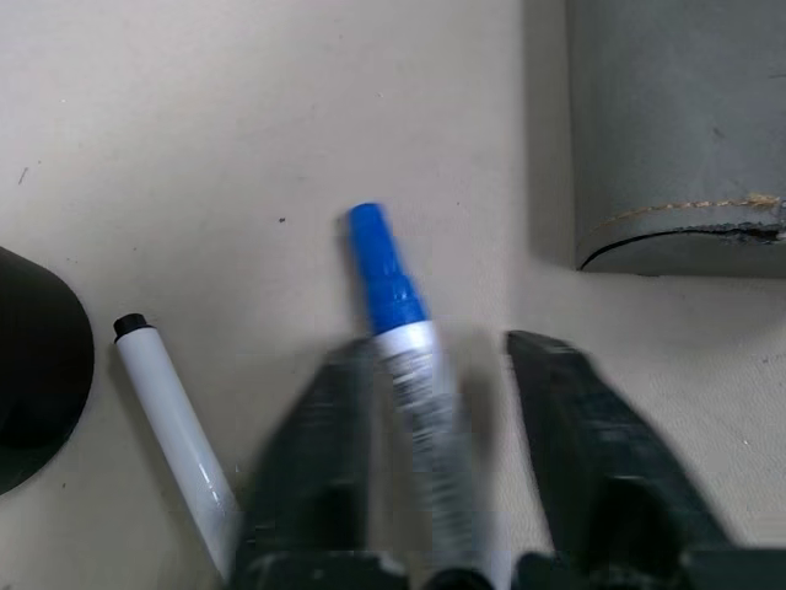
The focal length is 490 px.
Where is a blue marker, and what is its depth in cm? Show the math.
Pixel: (405, 334)
Endpoints: (394, 393), (452, 378)
Apparent span = sqrt((452 - 394)^2 + (393 - 378)^2) = 60 px
Actual span ≈ 1.3 cm
Distance = focal length * actual span / apparent span = 490 * 1.3 / 60 = 10.6 cm
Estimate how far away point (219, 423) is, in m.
0.11
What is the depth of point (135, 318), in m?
0.12
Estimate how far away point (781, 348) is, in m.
0.10
